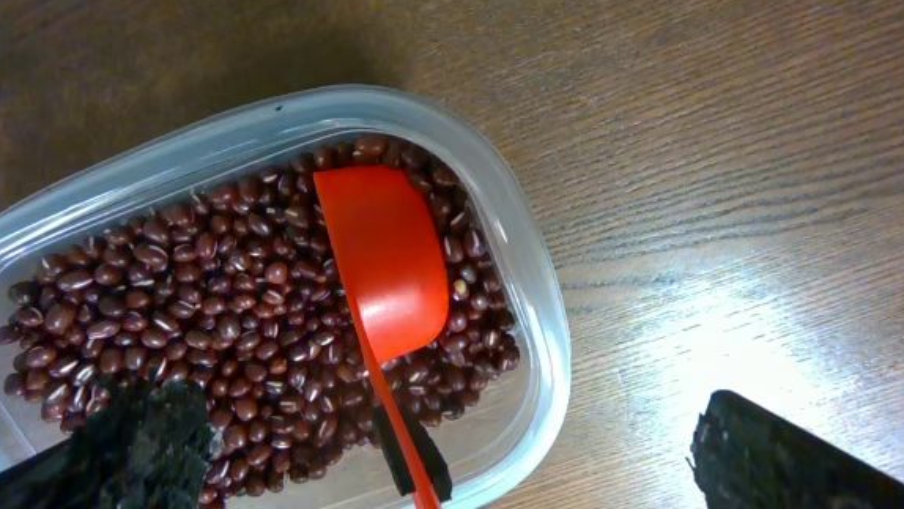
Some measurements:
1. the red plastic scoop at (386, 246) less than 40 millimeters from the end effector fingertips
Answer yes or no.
no
